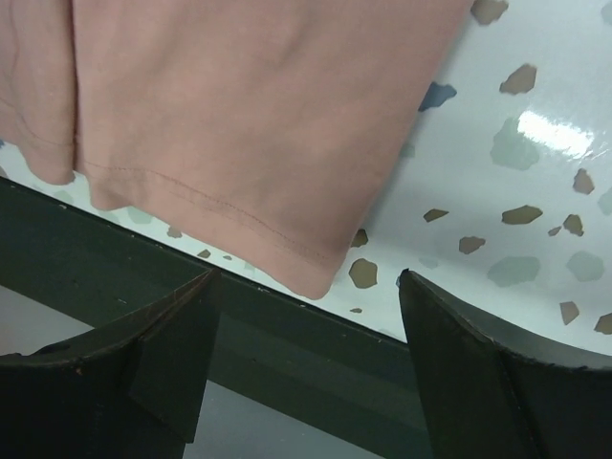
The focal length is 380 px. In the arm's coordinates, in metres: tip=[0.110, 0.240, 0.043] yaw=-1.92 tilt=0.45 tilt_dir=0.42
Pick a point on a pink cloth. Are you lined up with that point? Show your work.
Pink cloth: at (250, 121)
Where the gripper would land: (333, 238)
Offset right in the image ≈ -0.037 m
Offset up in the image ≈ 0.052 m
Image right, in the arm's axes = (cos(yaw), sin(yaw)) = (cos(-1.92), sin(-1.92)) = (-0.342, -0.940)
Image up, in the arm's axes = (-sin(yaw), cos(yaw)) = (0.940, -0.342)
Move = offset right × image right + offset up × image up = -0.037 × (-0.342, -0.940) + 0.052 × (0.940, -0.342) = (0.062, 0.017) m
Target = tip + move = (0.110, 0.240) + (0.062, 0.017) = (0.172, 0.257) m
Length of the move = √(0.062² + 0.017²) = 0.064 m
Lined up (within 0.02 m)? 0.064 ≥ 0.02, so no
